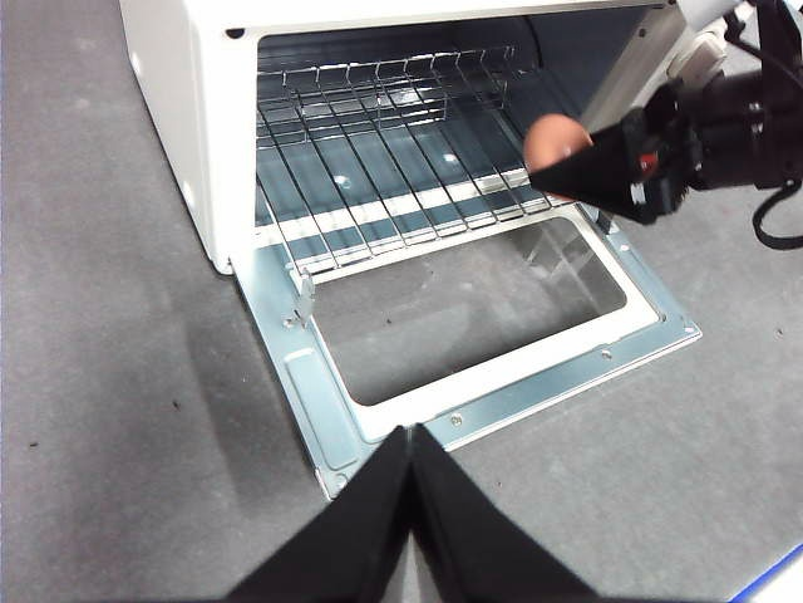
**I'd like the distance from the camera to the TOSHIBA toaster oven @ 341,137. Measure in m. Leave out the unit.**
0.474

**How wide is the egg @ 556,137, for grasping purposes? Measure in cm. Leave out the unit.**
4.0

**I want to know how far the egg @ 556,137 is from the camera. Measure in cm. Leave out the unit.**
38.5

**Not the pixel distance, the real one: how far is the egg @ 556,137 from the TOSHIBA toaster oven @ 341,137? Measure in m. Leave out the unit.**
0.181

